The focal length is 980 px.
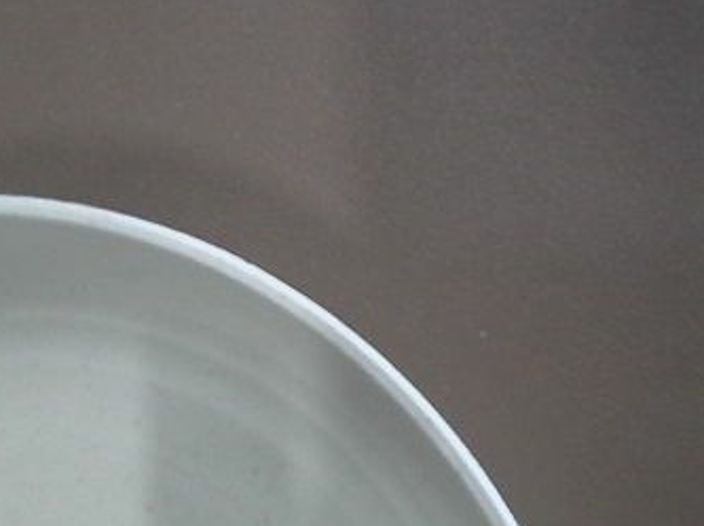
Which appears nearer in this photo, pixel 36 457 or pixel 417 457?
pixel 417 457

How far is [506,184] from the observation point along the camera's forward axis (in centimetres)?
17.1

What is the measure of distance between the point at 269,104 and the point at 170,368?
5.0cm

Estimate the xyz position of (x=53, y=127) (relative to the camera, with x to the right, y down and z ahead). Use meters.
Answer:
(-0.054, -0.025, 0.189)

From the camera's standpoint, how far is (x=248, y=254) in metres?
0.180

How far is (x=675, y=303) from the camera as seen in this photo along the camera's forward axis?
0.537 ft

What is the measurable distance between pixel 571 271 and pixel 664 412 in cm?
2.9

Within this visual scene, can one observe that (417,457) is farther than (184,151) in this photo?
No

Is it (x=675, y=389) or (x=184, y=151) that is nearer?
(x=675, y=389)

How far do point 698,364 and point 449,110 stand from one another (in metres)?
0.062

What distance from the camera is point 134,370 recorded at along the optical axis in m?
0.176

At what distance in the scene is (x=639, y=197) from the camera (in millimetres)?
166

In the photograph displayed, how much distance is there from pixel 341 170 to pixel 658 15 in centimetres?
6.2

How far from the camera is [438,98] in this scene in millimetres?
174

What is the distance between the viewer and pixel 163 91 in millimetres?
185

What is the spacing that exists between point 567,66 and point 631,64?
1.1 cm

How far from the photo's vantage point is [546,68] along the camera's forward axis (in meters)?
0.170

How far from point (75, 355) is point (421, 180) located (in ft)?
0.222

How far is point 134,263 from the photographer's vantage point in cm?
16.7

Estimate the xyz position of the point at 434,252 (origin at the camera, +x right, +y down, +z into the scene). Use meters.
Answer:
(0.015, -0.002, 0.173)

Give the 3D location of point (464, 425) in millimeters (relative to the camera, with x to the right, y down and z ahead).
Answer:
(20, 29, 171)
